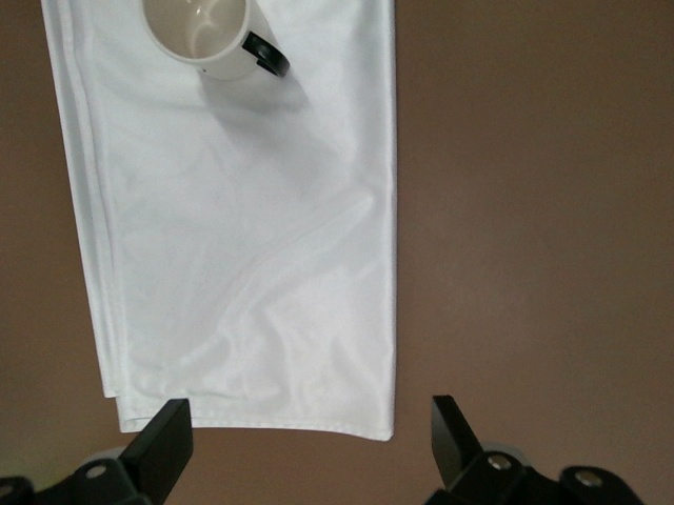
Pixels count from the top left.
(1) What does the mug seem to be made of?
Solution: It seems to be made of glazed ceramic.
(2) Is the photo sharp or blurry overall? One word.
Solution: Sharp
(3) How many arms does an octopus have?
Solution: An octopus has eight arms.
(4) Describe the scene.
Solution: A white mug with a black handle stands on a folded white cloth, which lies on a plain brown surface. The mug is partly cut off by the top edge of the photo. Two black gripper fingers reach in from the bottom corners.
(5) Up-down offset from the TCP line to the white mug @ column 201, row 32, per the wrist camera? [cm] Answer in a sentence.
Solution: In gripper coordinates, the vertical delta from the gripper's pointing axis to the white mug @ column 201, row 32 is 25.8 cm up.
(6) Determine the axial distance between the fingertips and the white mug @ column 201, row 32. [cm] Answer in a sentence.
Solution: The along-axis distance from the fingertips to the white mug @ column 201, row 32 works out to 28.7 cm.
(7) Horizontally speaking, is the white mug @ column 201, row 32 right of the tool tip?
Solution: No
